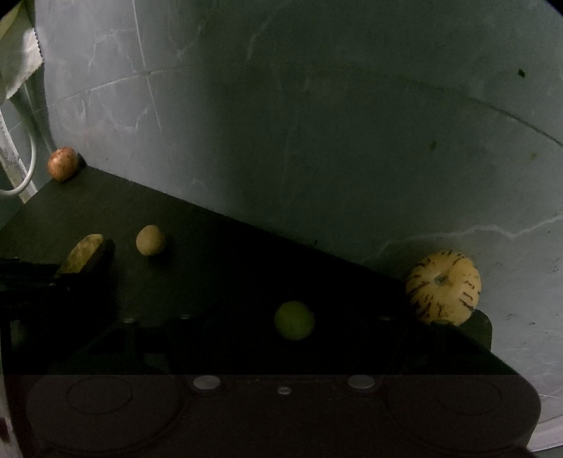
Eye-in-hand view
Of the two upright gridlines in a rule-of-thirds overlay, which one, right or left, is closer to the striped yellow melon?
right
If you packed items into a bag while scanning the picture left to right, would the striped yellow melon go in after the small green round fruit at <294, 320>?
yes
